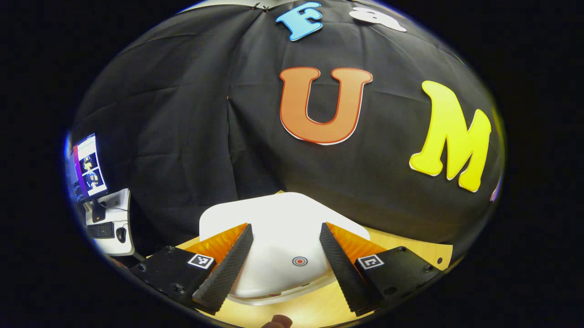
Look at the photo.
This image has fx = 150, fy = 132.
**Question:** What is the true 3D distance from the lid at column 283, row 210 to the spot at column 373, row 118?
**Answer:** 13.0 inches.

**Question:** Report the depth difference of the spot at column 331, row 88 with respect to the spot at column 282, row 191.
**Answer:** -12.6 inches.

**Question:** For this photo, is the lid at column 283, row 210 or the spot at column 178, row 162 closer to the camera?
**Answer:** The lid at column 283, row 210.

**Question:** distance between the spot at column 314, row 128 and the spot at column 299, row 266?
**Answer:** 15.7 inches.

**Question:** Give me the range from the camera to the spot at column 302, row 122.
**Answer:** 17.2 inches.

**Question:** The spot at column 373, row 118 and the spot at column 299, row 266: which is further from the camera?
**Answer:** The spot at column 373, row 118.

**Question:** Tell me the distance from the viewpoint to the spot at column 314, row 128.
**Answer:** 16.6 inches.

